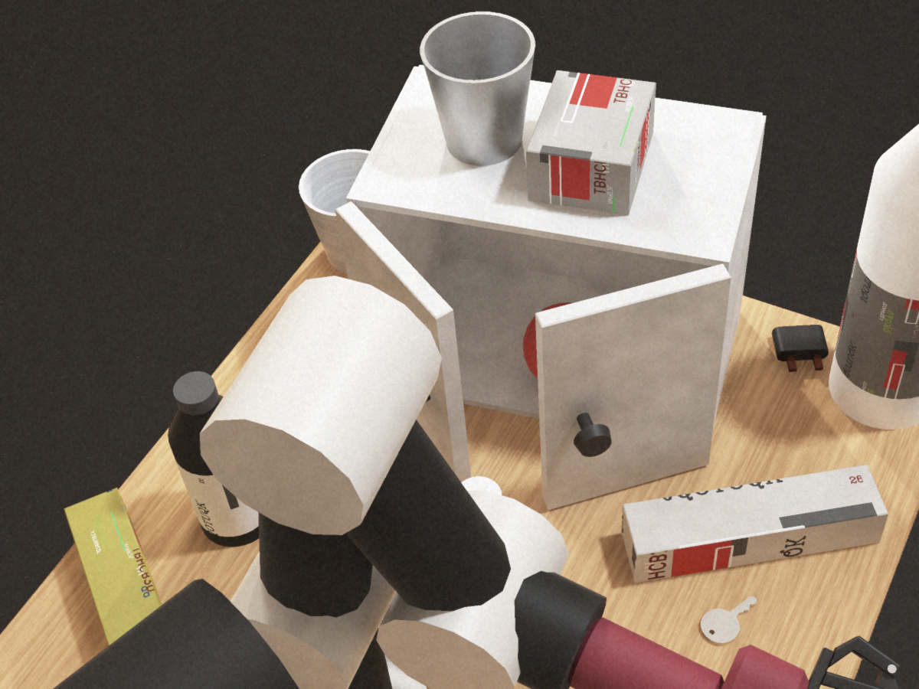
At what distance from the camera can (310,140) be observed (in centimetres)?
275.9

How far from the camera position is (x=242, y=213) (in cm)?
263.1

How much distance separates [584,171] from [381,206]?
154 mm

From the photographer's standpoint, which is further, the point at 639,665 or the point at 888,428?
the point at 888,428

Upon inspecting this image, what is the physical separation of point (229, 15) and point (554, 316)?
7.672 ft

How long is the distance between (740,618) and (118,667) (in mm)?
545

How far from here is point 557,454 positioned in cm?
102.0

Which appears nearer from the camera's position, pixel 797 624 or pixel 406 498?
pixel 406 498

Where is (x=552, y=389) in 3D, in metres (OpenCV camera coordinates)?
(0.066, 0.032, 0.960)

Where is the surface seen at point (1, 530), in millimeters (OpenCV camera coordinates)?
(-735, 299, 2184)

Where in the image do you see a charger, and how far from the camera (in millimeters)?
(800, 344), 1150 millimeters

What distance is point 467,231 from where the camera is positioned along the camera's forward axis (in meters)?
1.225

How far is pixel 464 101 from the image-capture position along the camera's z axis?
959 millimetres

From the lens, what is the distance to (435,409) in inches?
40.16

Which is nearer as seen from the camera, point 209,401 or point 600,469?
point 209,401

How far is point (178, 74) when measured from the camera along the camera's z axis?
2.931m

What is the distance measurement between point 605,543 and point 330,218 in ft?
1.229

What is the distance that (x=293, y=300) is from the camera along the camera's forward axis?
657 mm
